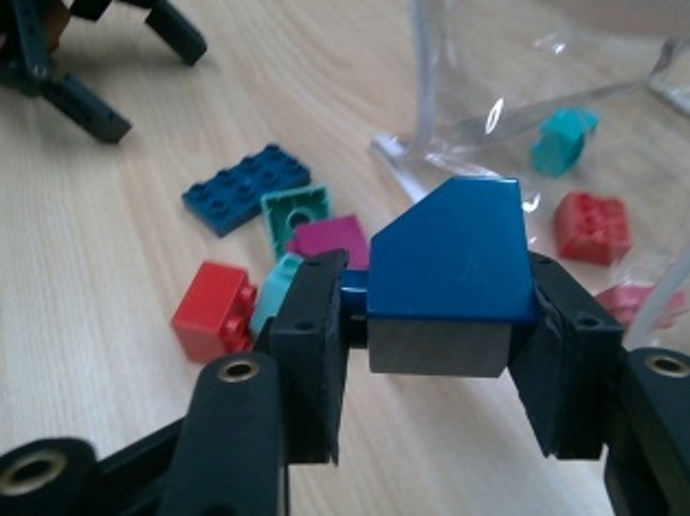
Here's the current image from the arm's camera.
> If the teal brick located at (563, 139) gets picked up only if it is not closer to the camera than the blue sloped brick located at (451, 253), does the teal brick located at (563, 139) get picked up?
yes
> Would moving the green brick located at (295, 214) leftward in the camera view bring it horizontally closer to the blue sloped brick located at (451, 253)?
no
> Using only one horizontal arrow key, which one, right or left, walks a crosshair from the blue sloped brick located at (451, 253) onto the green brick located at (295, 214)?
left
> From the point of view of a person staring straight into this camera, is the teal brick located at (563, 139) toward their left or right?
left
